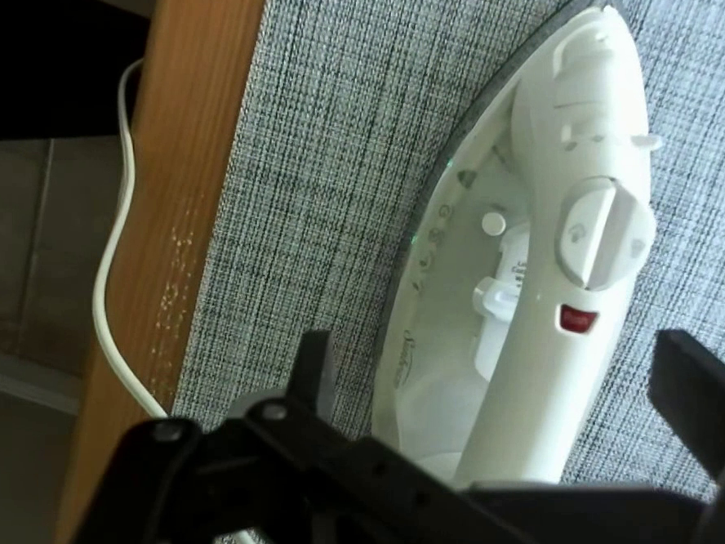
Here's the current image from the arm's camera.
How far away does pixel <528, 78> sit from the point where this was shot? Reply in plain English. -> Somewhere near 25.4 cm.
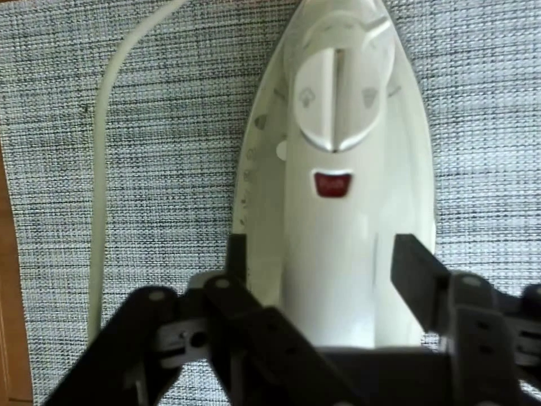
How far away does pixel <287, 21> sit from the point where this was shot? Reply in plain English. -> Somewhere near 25.4 cm.
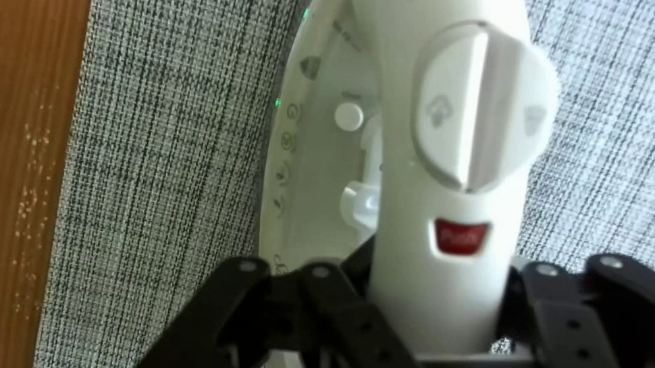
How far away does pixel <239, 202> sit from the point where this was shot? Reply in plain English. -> Somewhere near 24.3 cm.
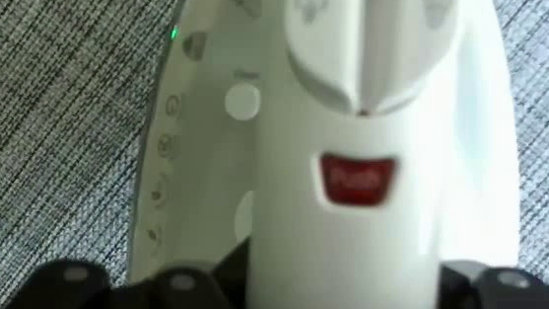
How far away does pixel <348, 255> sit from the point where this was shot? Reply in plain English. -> Somewhere near 12.8 cm.
